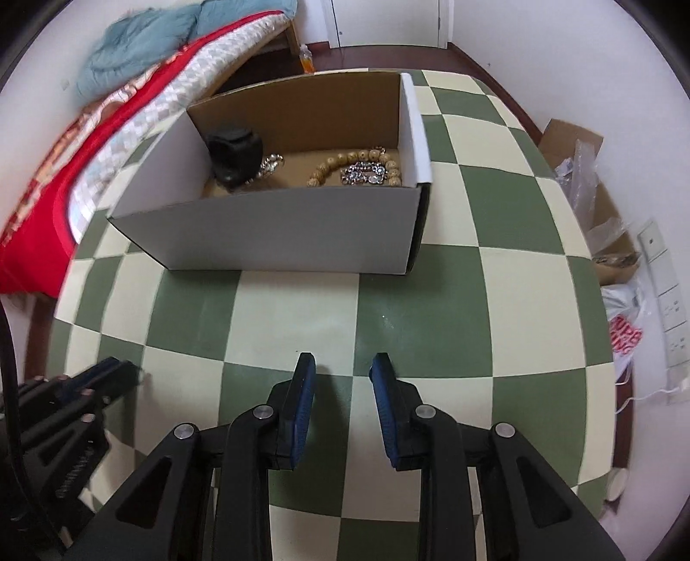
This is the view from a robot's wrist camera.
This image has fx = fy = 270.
### What is the Euclidean distance between point (402, 74) and point (390, 428)?
a: 53.7 centimeters
b: 27.3 centimeters
c: 38.3 centimeters
d: 19.4 centimeters
d

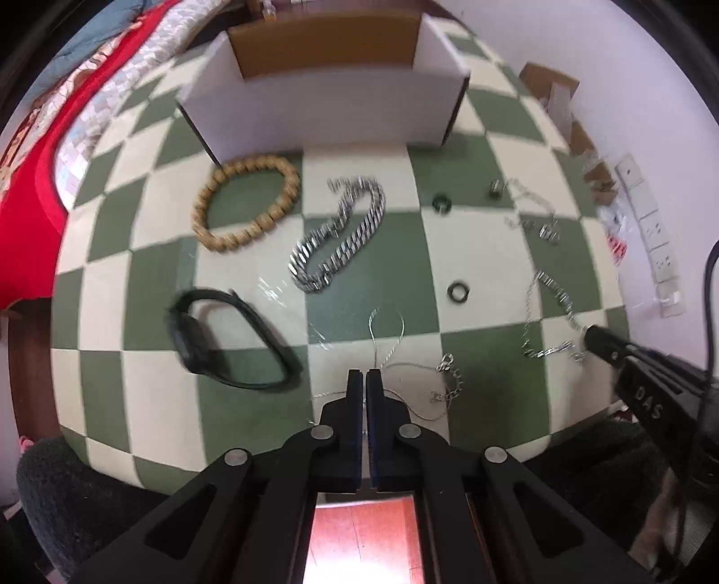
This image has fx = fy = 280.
### What is the Euclidean distance between point (419, 422) and point (288, 201)?
a: 9.9 centimeters
b: 15.7 centimeters
b

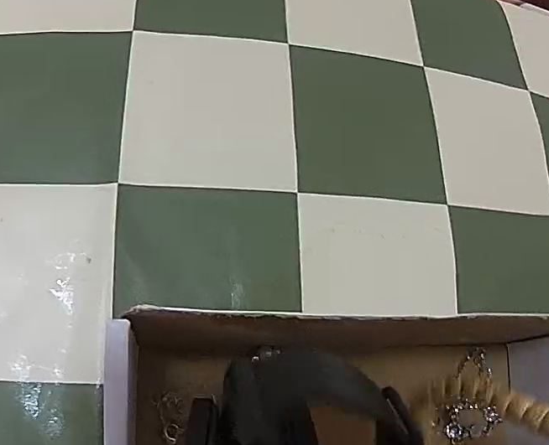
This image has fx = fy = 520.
### What is the Euclidean distance between point (54, 7) and point (410, 261)?
a: 34.4 centimeters
b: 21.0 centimeters
b

